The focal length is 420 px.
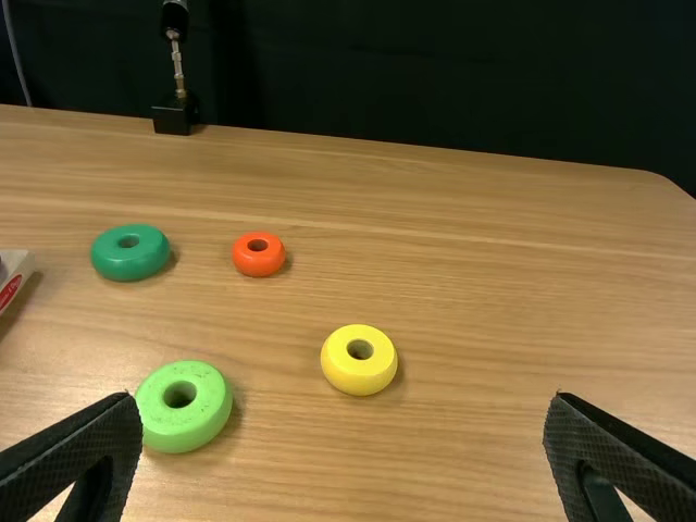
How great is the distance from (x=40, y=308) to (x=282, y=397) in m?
0.189

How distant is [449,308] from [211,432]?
199mm

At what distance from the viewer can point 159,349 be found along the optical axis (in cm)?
27.9

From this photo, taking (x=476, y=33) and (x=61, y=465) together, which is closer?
(x=61, y=465)

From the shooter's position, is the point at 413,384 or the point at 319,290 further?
the point at 319,290

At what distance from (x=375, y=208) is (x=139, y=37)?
0.472m

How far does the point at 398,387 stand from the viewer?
0.272 meters

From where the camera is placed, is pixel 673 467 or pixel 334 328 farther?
pixel 334 328

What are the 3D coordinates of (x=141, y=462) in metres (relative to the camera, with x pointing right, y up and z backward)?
(-0.104, -0.105, -0.219)

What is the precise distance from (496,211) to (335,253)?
0.671 feet

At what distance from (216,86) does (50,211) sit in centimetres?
37.2

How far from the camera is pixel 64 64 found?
65.6 cm

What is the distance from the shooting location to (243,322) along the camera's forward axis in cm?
30.4

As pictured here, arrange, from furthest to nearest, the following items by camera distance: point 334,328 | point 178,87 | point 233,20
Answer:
1. point 233,20
2. point 178,87
3. point 334,328

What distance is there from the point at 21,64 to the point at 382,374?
71.5 cm

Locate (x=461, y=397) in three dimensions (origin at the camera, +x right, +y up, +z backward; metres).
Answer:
(0.077, -0.086, -0.270)

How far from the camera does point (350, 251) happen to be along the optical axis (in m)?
0.383

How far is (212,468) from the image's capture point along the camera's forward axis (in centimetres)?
22.1

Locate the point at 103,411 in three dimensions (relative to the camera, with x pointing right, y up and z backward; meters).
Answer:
(-0.047, -0.029, -0.082)

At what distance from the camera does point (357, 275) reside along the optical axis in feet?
1.175

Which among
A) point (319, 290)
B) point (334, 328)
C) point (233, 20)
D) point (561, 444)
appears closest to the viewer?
point (561, 444)

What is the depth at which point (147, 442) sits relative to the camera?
216mm

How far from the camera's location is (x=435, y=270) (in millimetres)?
374
